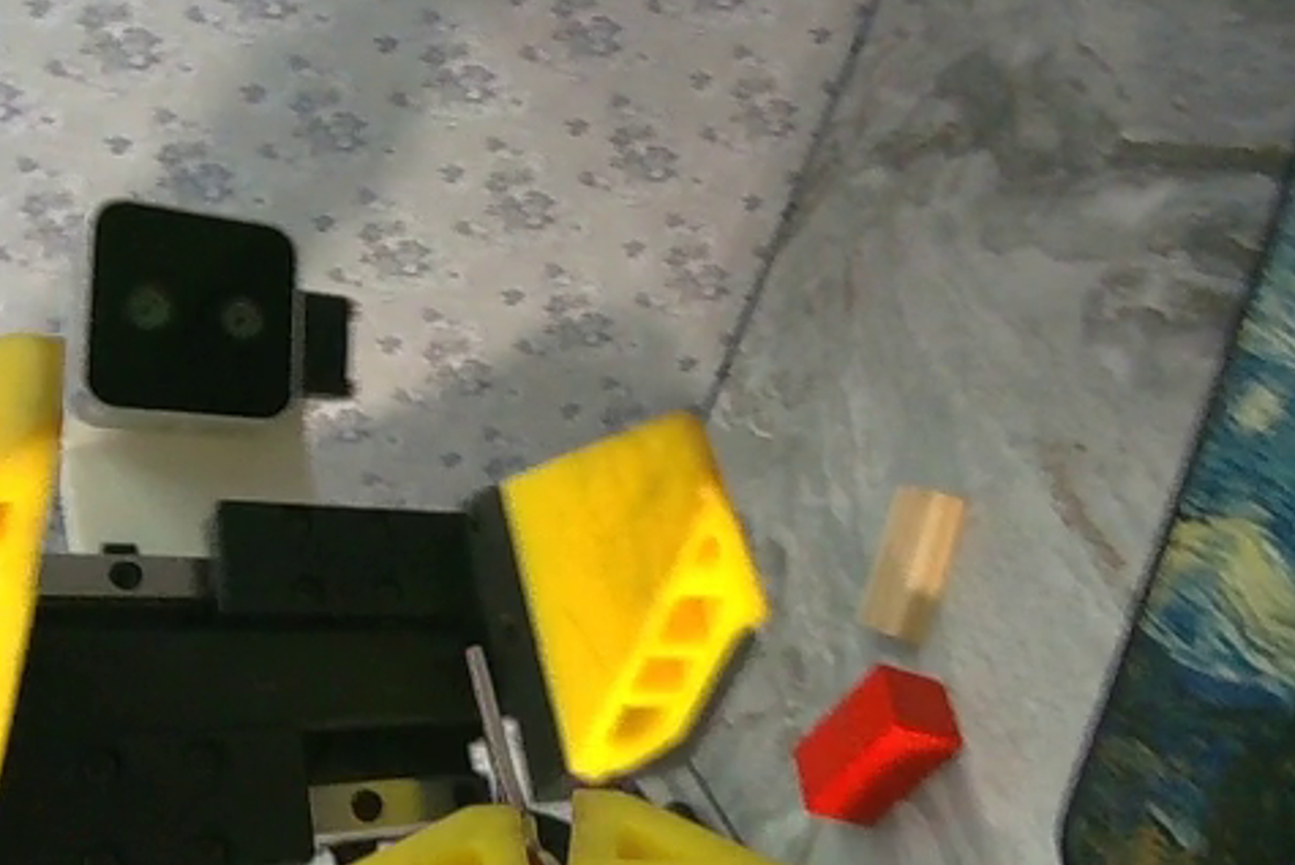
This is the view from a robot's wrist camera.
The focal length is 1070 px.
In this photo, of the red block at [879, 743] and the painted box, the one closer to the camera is the painted box.
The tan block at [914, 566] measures 3.0 centimeters across.
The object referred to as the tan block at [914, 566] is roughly 6.0 centimeters long.
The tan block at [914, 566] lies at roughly 41.6 centimeters from the camera.
